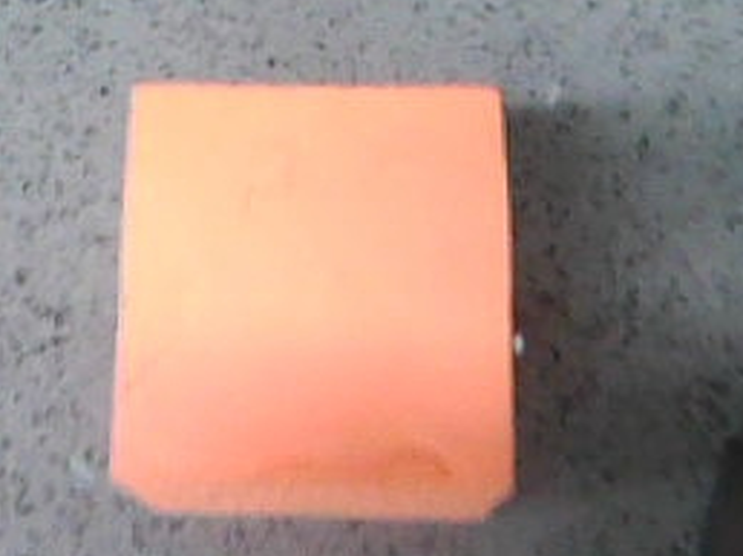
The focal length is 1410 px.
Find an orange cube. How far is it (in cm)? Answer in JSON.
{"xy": [318, 231], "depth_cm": 22.0}
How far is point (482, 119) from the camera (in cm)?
22.4
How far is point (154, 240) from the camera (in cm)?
22.1
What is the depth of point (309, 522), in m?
0.264
